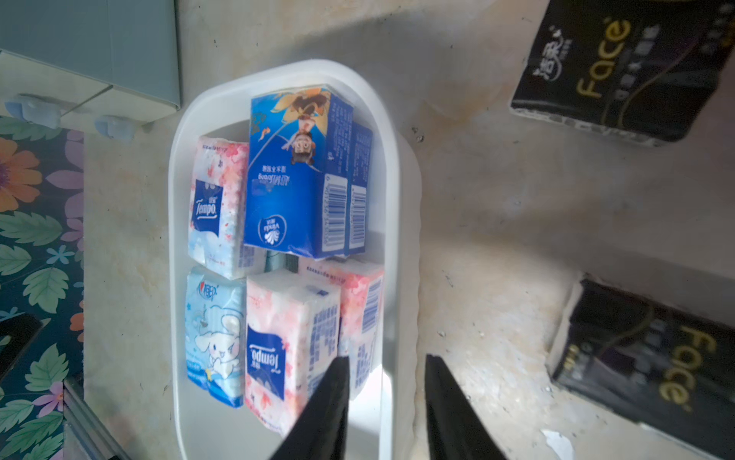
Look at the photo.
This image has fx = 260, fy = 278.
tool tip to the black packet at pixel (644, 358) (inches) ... 4.0
